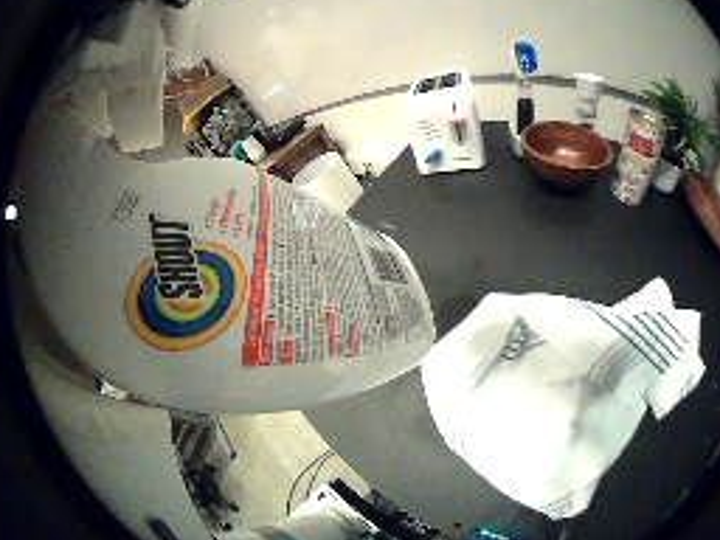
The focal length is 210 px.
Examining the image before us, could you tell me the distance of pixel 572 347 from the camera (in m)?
0.156

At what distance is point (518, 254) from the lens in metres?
0.275

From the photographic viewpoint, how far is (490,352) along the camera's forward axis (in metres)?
0.218

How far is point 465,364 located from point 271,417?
1423 millimetres

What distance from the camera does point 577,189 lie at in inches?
10.06

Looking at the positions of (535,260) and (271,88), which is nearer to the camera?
(535,260)

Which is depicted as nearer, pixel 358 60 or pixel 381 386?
pixel 381 386

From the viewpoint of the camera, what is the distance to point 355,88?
2.418 feet

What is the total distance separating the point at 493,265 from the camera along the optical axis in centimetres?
29.0

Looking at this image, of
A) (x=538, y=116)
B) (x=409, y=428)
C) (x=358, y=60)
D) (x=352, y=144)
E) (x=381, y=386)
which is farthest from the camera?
(x=352, y=144)

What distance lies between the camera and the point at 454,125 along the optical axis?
1.093 feet

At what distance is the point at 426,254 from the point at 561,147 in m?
0.395

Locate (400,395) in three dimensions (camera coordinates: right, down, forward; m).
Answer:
(0.051, 0.175, 0.268)

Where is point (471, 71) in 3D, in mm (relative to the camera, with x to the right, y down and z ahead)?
(320, -604, 411)

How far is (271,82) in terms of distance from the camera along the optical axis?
98.7 cm

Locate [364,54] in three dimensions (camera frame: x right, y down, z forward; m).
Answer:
(-0.018, -0.820, 0.562)

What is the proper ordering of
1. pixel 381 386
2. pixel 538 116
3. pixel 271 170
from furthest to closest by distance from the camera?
pixel 271 170 → pixel 538 116 → pixel 381 386

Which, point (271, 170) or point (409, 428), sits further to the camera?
point (271, 170)

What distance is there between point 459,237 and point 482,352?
0.204 meters

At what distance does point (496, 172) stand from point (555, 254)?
237mm

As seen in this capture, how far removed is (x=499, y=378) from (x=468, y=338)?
6.5cm

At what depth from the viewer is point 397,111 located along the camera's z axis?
71.9 centimetres

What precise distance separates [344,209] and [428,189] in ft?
2.139
